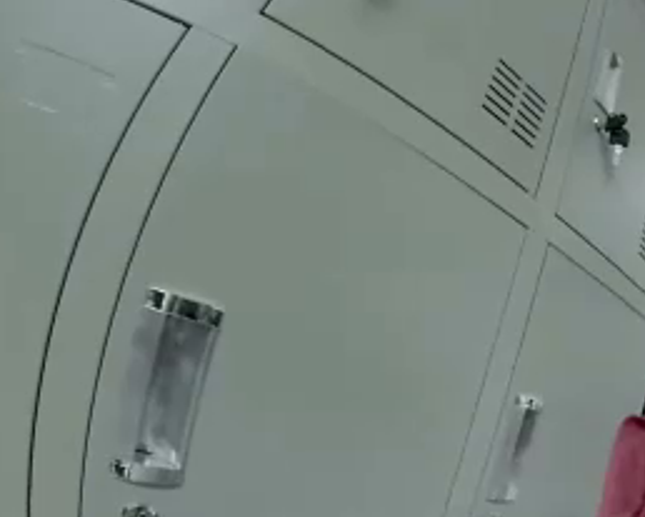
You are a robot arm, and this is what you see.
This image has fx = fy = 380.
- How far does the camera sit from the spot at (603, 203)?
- 13.5 inches.
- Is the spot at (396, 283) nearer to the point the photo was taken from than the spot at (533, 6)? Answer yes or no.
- Yes.
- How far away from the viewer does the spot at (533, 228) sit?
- 12.0 inches.
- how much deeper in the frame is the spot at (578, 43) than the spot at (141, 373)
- 5.4 inches.
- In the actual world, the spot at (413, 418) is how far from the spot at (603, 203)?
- 12.6 inches.
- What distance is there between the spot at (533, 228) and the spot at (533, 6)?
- 9.5 inches.
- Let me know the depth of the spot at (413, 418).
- 10.0 inches.
